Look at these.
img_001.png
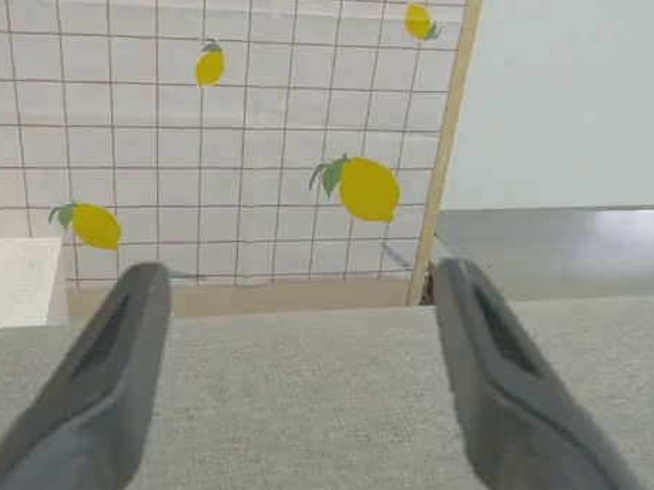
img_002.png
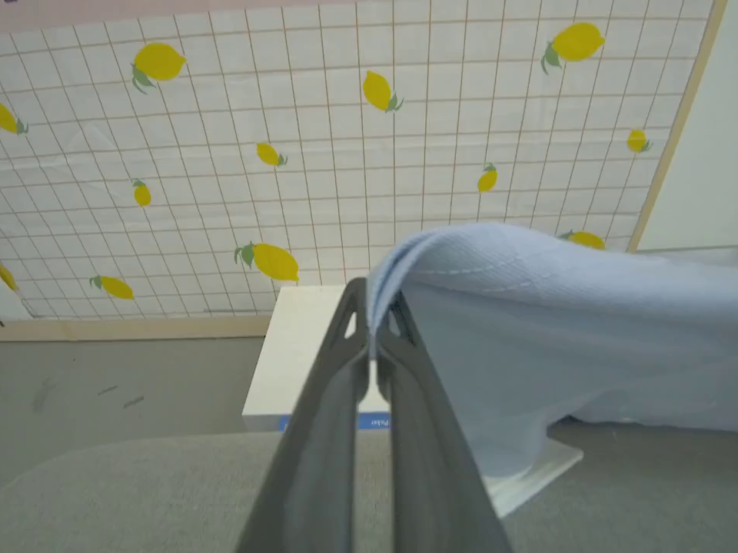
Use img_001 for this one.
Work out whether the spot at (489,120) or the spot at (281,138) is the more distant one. The spot at (489,120)
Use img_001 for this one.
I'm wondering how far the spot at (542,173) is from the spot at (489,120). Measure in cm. About 14.7 centimeters
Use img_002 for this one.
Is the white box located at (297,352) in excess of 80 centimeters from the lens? No
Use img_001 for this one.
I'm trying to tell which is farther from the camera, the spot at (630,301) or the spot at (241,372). The spot at (630,301)
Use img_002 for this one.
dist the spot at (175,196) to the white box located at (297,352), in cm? About 34.8 centimeters
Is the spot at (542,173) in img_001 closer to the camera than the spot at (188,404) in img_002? No
